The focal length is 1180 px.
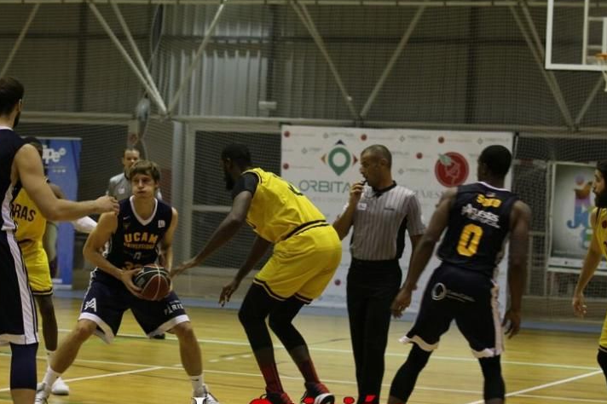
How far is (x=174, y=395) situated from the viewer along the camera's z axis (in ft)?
31.1

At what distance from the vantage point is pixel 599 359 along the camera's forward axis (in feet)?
26.2

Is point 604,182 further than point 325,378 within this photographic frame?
No

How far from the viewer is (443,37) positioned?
19.7 metres

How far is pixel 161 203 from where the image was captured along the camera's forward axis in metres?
8.43

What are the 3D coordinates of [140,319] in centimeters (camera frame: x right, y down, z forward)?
(-117, 84, 842)

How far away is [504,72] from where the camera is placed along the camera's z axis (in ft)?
63.9

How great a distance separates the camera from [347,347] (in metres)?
13.8

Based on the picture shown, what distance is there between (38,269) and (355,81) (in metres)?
11.3

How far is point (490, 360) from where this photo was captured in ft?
23.1

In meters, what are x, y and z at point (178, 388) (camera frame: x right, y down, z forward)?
(-1.05, 1.57, 9.94)

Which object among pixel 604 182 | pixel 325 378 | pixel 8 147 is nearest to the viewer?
pixel 8 147

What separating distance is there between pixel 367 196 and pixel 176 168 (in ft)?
40.0

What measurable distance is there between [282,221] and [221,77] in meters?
12.6

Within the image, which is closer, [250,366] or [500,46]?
[250,366]

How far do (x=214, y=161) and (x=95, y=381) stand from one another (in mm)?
10656

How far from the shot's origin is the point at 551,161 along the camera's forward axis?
60.7 feet

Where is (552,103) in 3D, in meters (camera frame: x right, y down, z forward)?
(4.03, -1.59, 19.30)

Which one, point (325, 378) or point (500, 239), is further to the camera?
point (325, 378)

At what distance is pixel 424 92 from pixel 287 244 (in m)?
12.0

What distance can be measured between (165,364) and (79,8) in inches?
469

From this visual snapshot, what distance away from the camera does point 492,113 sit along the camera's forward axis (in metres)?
19.5

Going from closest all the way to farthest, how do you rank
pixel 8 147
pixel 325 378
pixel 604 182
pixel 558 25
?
pixel 8 147 → pixel 604 182 → pixel 325 378 → pixel 558 25
